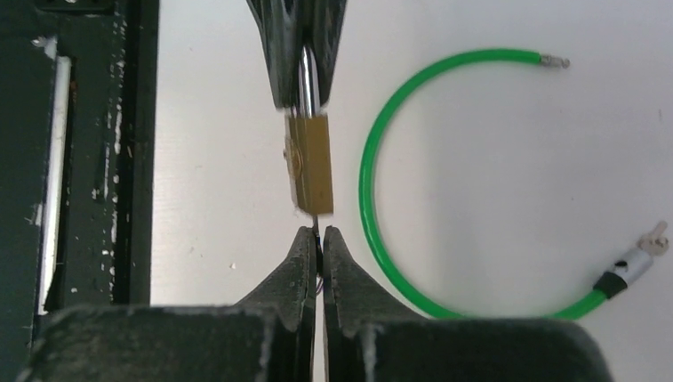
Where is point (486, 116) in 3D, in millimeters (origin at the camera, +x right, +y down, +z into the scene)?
(153, -76, 395)

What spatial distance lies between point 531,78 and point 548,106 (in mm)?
34

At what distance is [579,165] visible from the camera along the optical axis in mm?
397

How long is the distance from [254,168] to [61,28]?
0.23 m

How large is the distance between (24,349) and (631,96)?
2.060 ft

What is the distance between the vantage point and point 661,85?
42.7cm

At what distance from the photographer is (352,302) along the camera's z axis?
80mm

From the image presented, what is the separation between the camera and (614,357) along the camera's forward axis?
362 mm

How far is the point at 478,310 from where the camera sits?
1.166ft

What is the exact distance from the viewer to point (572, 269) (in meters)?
0.37

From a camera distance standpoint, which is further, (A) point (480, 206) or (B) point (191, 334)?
(A) point (480, 206)

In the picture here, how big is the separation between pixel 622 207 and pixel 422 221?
0.691 feet

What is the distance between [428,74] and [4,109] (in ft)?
1.30

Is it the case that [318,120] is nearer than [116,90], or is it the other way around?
[318,120]

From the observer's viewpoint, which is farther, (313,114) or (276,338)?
(313,114)

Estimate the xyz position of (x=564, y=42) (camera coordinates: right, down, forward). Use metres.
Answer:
(0.249, -0.162, 0.423)

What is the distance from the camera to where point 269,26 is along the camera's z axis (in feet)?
0.38

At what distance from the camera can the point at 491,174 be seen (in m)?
0.38

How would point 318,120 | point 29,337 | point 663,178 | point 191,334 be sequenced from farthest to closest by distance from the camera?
point 663,178 > point 29,337 > point 318,120 > point 191,334

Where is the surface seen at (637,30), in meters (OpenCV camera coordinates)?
(0.339, -0.180, 0.438)

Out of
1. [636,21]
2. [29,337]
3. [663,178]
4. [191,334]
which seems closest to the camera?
[191,334]

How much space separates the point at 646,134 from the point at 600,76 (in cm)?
7.8

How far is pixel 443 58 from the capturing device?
40.1cm
